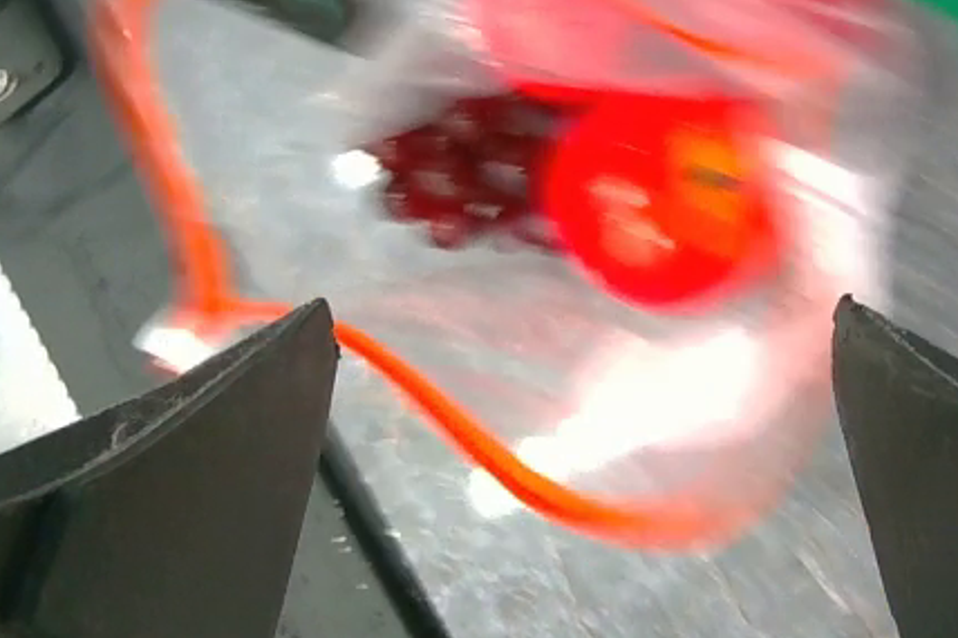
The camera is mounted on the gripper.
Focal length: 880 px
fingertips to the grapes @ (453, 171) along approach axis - 13.6 cm
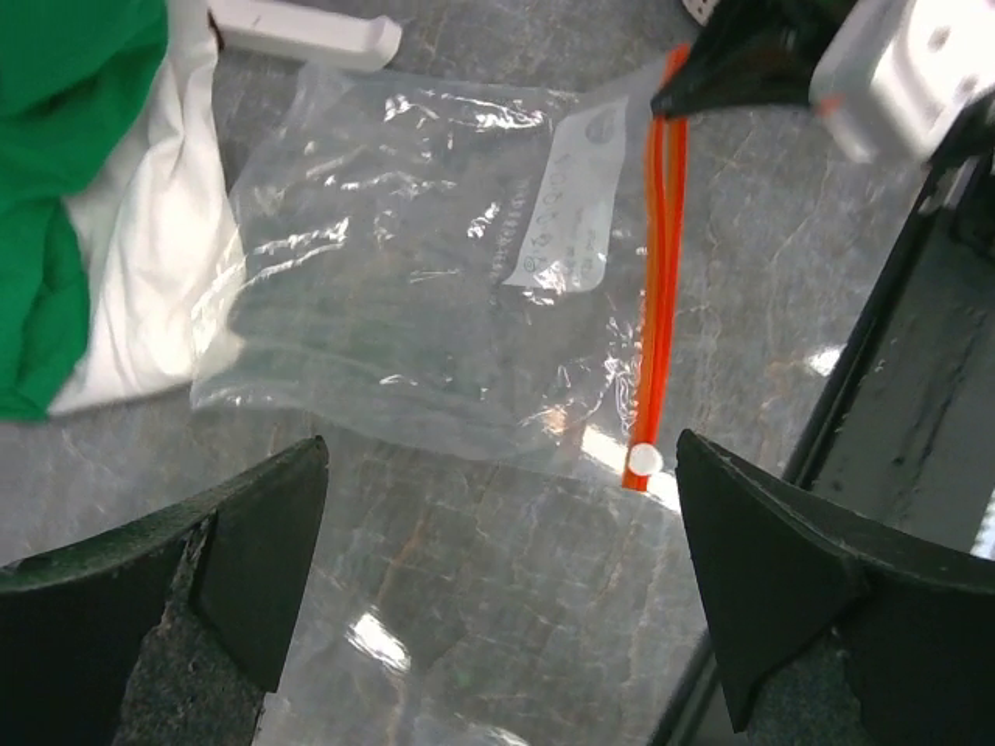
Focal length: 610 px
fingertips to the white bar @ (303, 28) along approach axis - 37.4 cm
